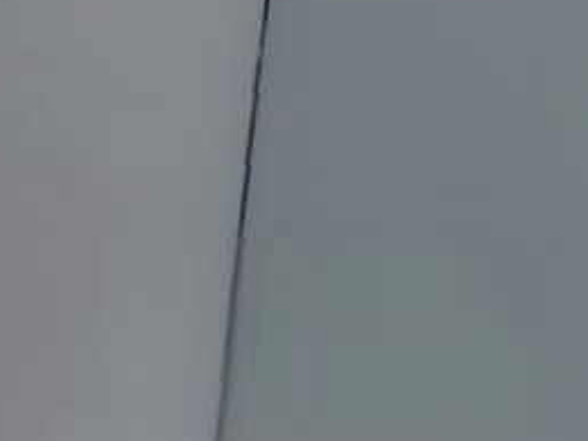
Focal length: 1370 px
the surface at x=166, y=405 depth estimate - 82.7cm.
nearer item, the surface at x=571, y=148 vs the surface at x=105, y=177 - The surface at x=105, y=177.
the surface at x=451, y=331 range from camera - 85.7cm.
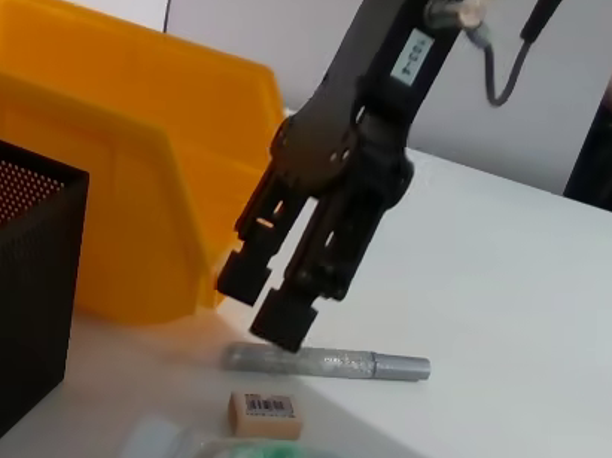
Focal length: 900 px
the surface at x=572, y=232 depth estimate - 74.2cm.
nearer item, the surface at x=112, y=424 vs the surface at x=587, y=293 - The surface at x=112, y=424.
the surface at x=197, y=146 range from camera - 55.4cm.
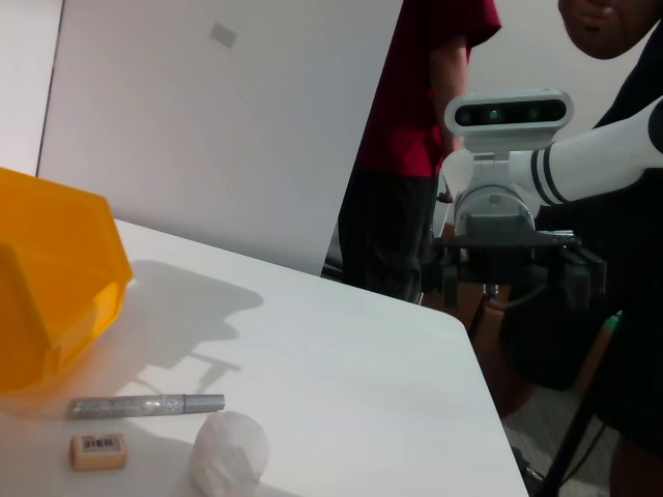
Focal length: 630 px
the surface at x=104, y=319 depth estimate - 51.0cm.
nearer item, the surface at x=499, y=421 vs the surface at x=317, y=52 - The surface at x=499, y=421.
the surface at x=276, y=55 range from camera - 80.1cm.
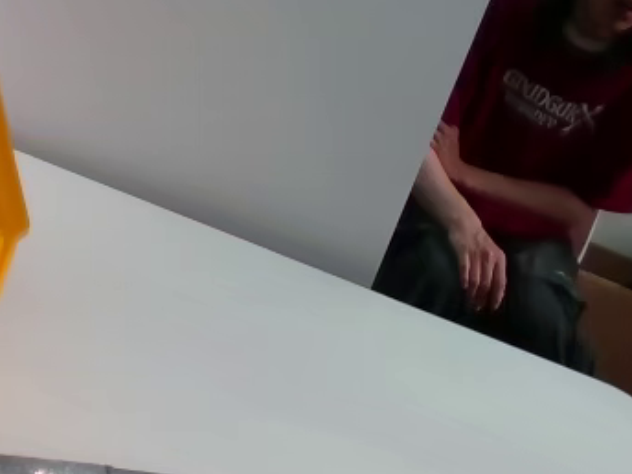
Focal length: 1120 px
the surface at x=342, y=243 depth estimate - 82.1cm.
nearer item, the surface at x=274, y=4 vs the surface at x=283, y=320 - The surface at x=283, y=320.
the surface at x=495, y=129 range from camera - 192.1cm.
